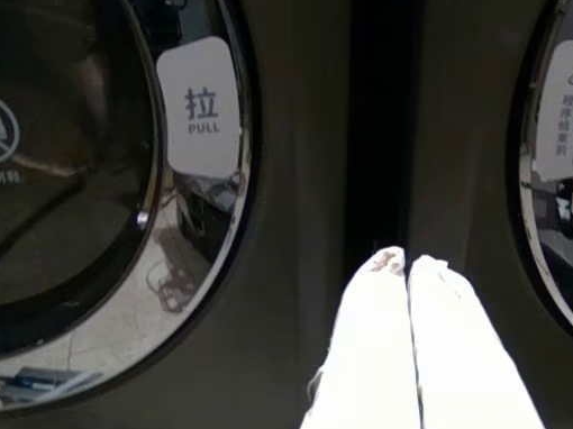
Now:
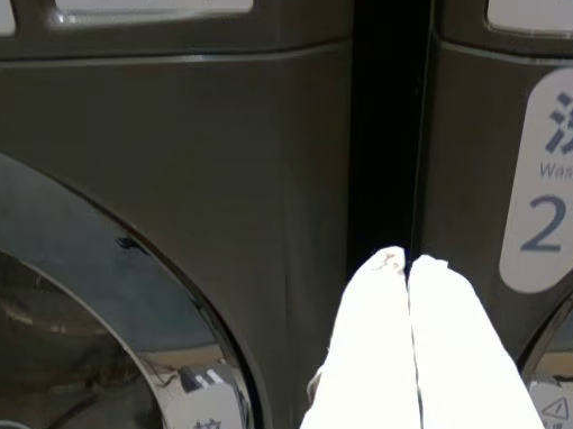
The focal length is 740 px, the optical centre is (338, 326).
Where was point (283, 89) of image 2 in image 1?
out of view
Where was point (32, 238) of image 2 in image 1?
out of view
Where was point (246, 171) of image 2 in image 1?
out of view
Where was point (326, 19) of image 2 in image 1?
out of view
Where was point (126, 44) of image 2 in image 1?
out of view
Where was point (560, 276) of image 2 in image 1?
out of view
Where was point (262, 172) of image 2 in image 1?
out of view
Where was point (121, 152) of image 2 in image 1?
out of view
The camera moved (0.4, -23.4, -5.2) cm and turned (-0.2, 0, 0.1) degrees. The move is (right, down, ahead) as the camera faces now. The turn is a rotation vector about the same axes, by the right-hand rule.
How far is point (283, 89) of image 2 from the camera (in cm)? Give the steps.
In image 1: out of view, so can't triangulate
Depth by eye ≈ 41.0 cm
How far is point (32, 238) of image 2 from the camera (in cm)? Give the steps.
In image 1: out of view, so can't triangulate
Depth by eye ≈ 45.4 cm
